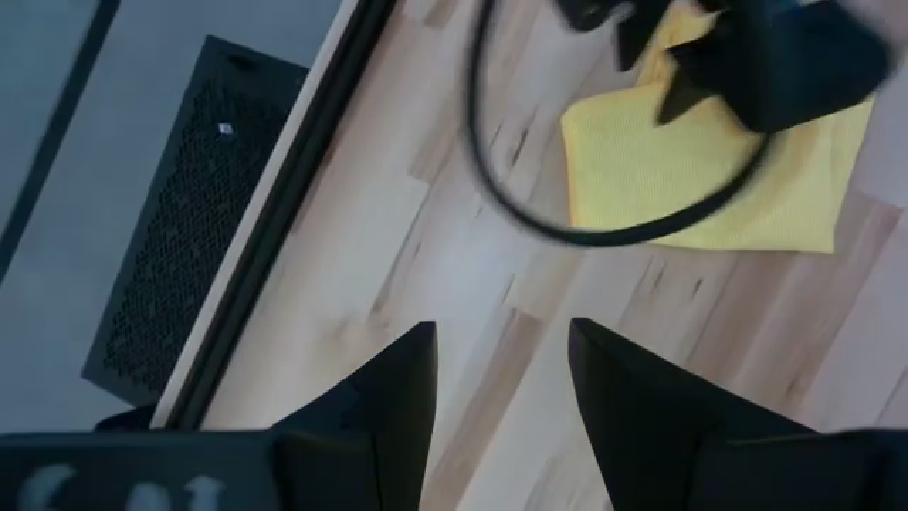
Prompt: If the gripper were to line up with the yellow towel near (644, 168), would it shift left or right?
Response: The yellow towel near (644, 168)? right.

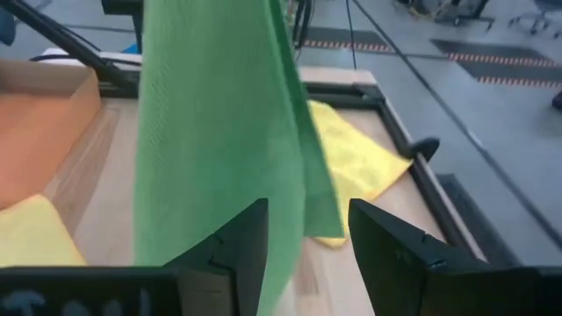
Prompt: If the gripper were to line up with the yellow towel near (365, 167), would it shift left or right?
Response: The yellow towel near (365, 167)? right.

